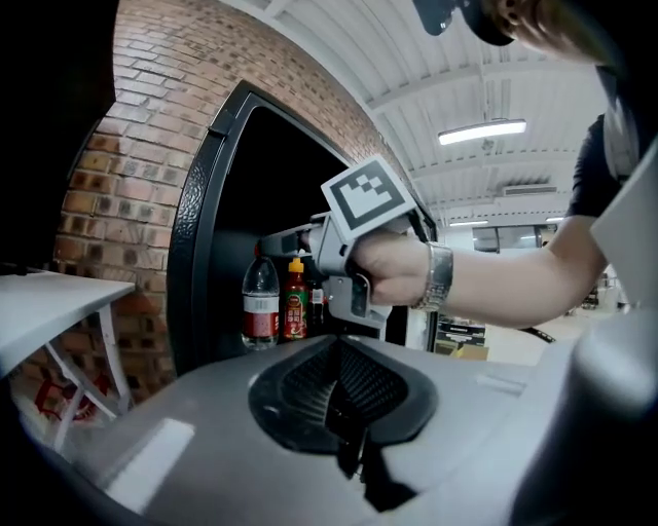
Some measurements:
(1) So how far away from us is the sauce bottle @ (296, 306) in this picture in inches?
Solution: 11.4
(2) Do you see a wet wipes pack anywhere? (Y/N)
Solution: N
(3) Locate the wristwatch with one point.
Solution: (440, 277)
